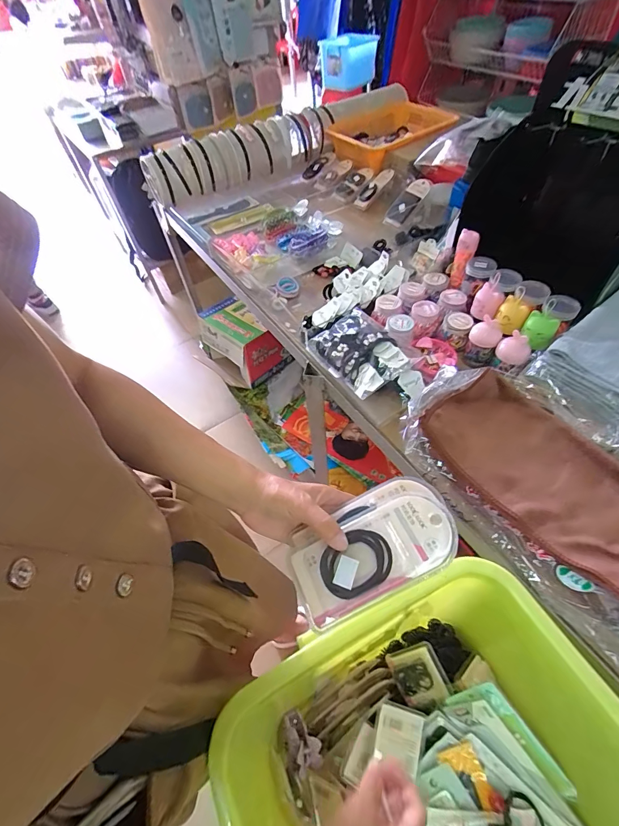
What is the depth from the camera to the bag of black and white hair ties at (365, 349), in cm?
69.6
